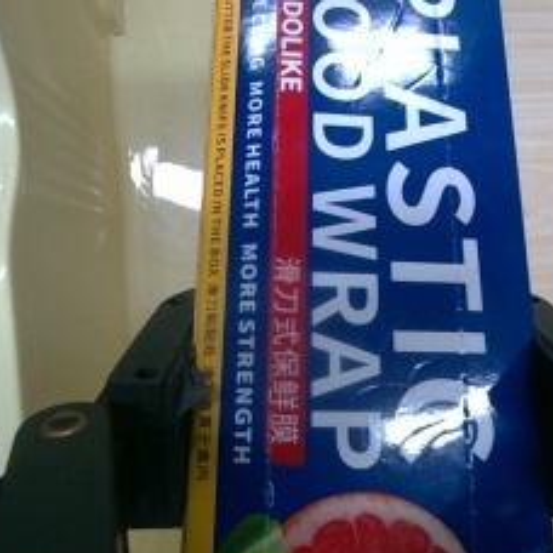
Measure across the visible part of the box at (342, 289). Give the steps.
Real size ≈ 5.5 cm
Opposite edges: (197, 289), (527, 289)
Size in pixels = 527 - 197 = 330 px
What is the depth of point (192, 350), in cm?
8.4
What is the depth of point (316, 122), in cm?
9.4
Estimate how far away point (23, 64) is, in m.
0.181
